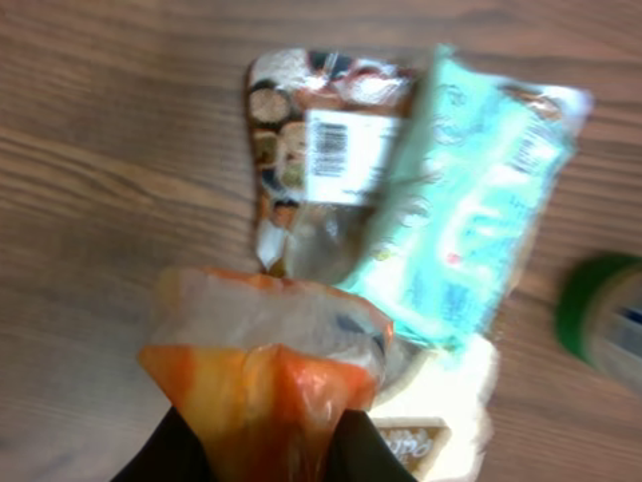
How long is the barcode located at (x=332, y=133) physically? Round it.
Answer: Around 2 cm.
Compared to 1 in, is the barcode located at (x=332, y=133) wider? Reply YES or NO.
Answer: NO.
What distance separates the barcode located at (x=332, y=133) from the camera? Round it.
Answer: Around 19 cm.
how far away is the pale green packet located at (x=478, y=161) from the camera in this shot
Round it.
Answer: Around 17 cm.
